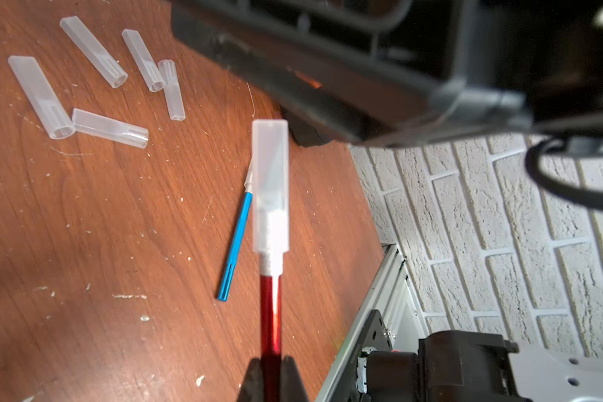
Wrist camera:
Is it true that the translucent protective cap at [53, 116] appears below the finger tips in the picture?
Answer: No.
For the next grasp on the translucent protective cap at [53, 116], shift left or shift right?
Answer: Left!
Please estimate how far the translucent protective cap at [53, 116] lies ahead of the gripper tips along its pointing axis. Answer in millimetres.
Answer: Still 86 millimetres.
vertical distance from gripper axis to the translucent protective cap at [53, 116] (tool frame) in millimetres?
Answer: Roughly 67 millimetres up.
